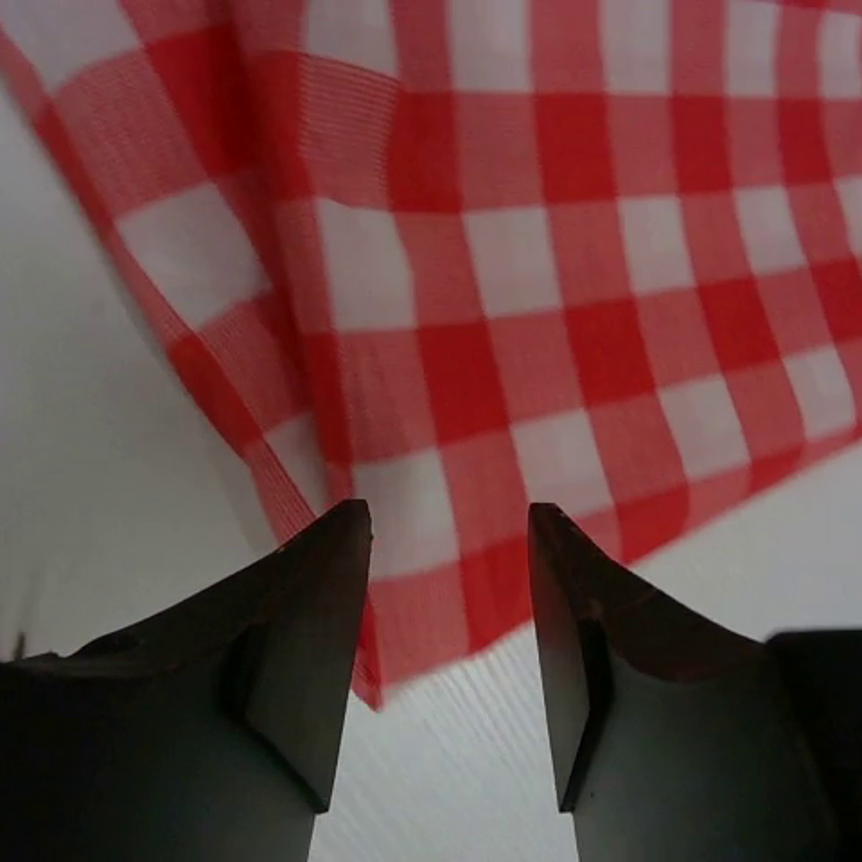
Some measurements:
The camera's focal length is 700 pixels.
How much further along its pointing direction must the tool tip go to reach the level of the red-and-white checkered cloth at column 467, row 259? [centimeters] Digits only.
8.8
